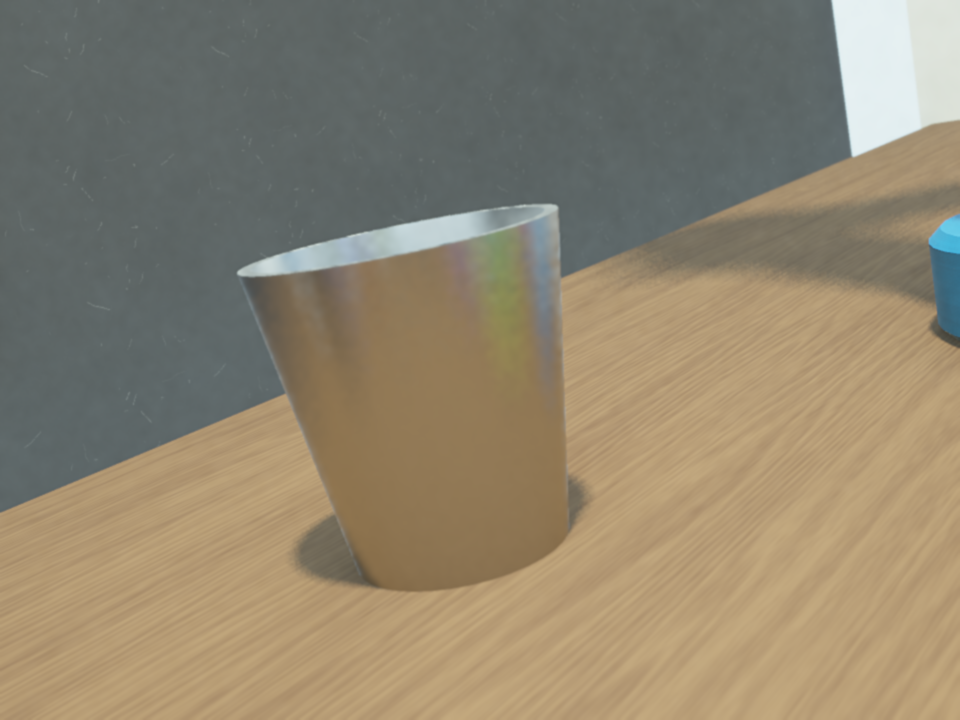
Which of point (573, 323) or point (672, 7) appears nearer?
point (573, 323)

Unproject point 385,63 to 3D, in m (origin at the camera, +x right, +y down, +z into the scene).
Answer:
(-0.057, -0.178, 0.696)

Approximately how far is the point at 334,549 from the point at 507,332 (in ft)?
0.29

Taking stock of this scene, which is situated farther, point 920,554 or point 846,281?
point 846,281

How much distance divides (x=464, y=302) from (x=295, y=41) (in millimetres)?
446

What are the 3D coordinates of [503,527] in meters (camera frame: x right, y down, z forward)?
(0.005, 0.037, 0.254)

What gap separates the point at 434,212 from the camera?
728 mm

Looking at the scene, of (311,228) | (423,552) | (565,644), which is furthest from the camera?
(311,228)

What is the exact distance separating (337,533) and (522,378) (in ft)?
0.28

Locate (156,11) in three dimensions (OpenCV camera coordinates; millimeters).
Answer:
(-158, -171, 568)

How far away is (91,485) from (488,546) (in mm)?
211

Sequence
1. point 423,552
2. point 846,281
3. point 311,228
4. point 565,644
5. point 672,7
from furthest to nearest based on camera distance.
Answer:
1. point 672,7
2. point 311,228
3. point 846,281
4. point 423,552
5. point 565,644

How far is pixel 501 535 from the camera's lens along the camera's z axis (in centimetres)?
25.5

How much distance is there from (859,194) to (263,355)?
41.3cm

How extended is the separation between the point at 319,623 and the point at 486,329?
7.4cm

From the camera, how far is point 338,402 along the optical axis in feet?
0.81

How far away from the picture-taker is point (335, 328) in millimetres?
238

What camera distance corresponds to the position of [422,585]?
0.26 m

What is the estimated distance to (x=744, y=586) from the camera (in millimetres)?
229

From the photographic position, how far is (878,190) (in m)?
0.77

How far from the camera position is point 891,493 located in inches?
10.24

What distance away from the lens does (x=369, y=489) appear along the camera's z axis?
252 mm

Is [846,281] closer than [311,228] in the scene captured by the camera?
Yes
